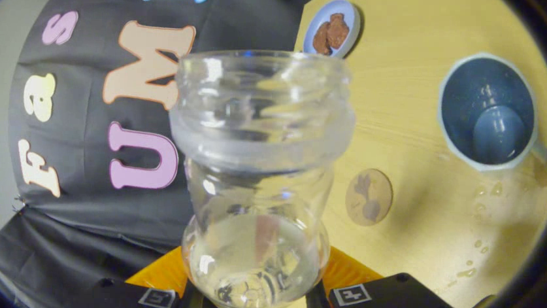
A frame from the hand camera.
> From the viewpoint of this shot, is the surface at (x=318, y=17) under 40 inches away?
yes
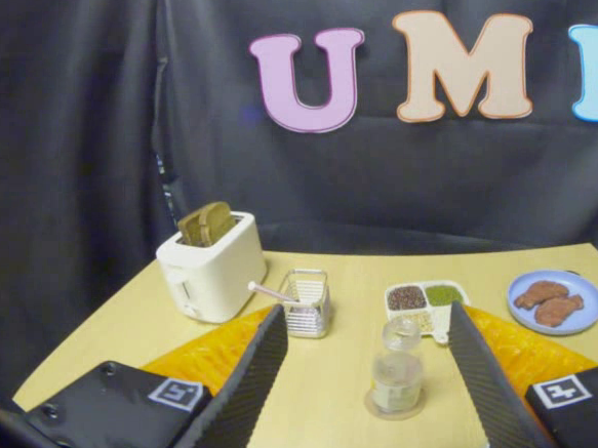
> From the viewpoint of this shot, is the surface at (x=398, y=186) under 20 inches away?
no
